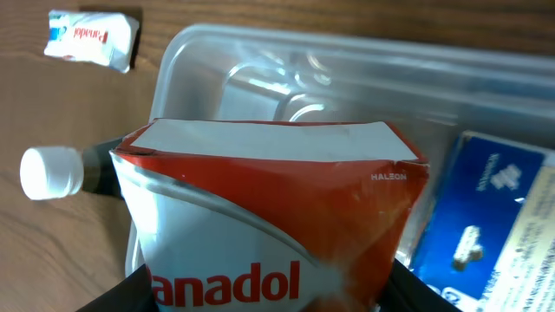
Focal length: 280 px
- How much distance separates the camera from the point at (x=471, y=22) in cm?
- 14.6 cm
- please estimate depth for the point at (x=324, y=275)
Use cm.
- 6.2 cm
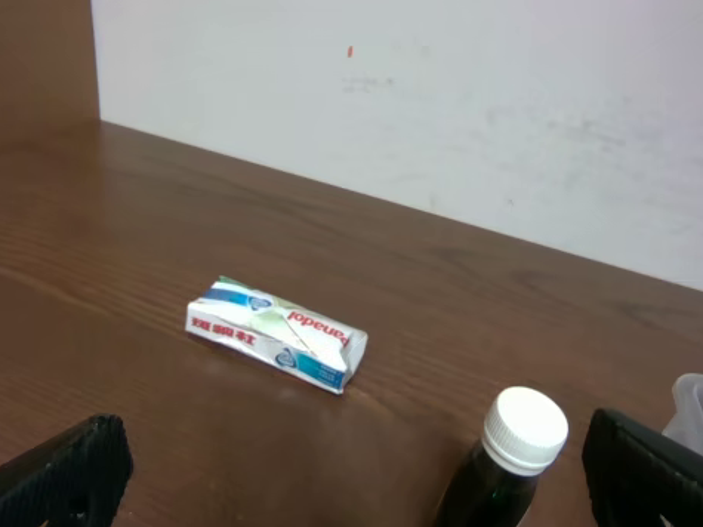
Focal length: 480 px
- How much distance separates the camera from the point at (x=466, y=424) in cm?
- 32.7 cm
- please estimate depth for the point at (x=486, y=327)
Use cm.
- 42.8 cm
